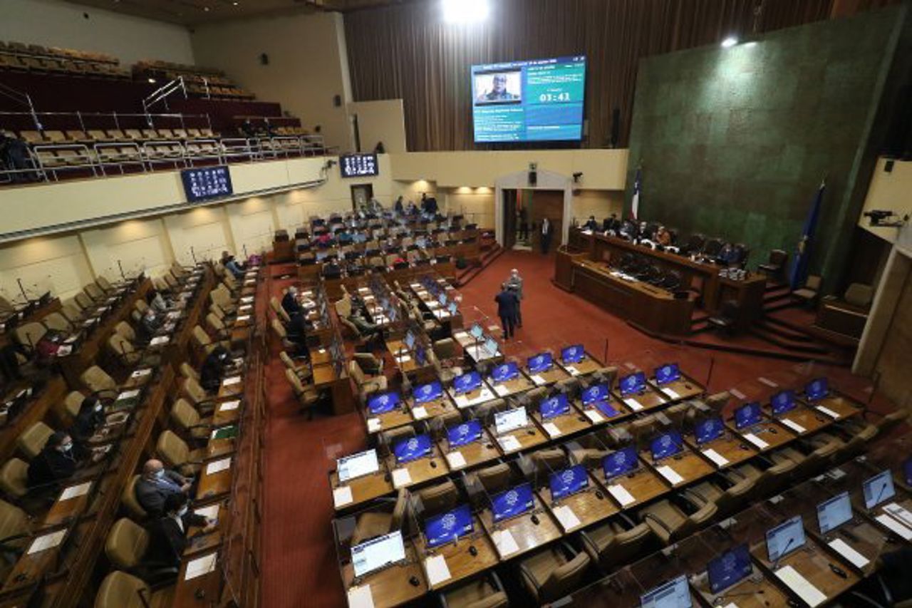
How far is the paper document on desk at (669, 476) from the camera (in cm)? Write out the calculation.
Edges: (659, 466), (680, 483)
Physical size ≈ 31.6 cm
Size in the image = √((680 − 659)² + (483 − 466)²) = 27 px
Focal length ≈ 450 px
Depth = focal length × physical size / size in the image = 450 × 31.6 / 27 = 526.7 cm
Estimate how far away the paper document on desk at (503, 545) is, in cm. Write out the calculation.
Edges: (497, 530), (510, 557)
Physical size ≈ 30.5 cm
Size in the image = √((510 − 497)² + (557 − 530)²) = 30 px
Depth = focal length × physical size / size in the image = 450 × 30.5 / 30 = 457.5 cm
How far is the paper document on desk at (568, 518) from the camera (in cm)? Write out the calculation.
Edges: (556, 506), (572, 531)
Physical size ≈ 32.2 cm
Size in the image = √((572 − 556)² + (531 − 506)²) = 30 px
Depth = focal length × physical size / size in the image = 450 × 32.2 / 30 = 483.0 cm
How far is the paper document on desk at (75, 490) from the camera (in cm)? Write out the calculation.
Edges: (60, 495), (90, 487)
Physical size ≈ 37.2 cm
Size in the image = √((90 − 60)² + (495 − 487)²) = 31 px
Depth = focal length × physical size / size in the image = 450 × 37.2 / 31 = 540.0 cm
